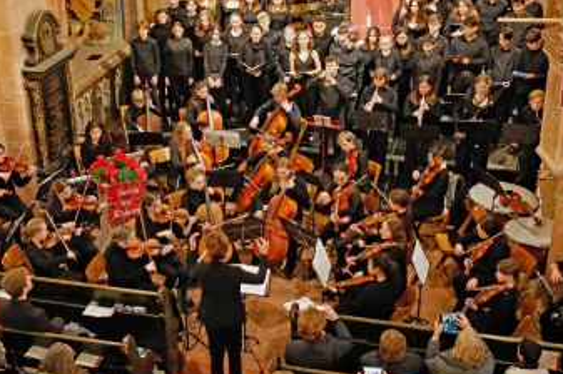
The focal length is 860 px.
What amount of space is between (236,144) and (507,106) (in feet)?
13.1

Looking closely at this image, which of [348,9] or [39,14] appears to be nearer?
[39,14]

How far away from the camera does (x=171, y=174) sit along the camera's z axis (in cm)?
992

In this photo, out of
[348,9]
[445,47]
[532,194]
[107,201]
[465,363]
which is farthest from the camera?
[348,9]

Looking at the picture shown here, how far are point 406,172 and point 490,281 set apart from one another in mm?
3130

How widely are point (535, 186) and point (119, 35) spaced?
676cm

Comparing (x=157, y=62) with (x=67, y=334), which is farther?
(x=157, y=62)

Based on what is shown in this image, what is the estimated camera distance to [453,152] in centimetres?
1115

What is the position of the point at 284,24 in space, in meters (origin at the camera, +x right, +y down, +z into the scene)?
(0.05, -2.52, 13.23)

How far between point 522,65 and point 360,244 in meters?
4.34

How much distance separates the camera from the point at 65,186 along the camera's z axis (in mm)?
8443

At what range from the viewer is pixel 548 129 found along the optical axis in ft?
25.8

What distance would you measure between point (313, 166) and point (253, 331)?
2.79m

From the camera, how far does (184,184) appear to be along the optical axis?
10080 mm

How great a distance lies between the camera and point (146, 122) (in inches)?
445

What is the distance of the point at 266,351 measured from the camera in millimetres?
8277

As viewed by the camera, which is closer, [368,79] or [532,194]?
[532,194]

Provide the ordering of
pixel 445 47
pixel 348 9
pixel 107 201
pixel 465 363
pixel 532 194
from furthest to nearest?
pixel 348 9 > pixel 445 47 > pixel 532 194 > pixel 107 201 > pixel 465 363

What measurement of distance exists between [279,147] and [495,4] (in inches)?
213

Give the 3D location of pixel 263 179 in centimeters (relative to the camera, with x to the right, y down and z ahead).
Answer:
(-20, -8, 939)

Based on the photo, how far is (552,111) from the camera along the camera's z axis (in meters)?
7.80

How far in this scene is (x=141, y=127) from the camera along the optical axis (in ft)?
37.1

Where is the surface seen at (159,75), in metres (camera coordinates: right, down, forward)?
(-1.78, -1.62, 12.45)
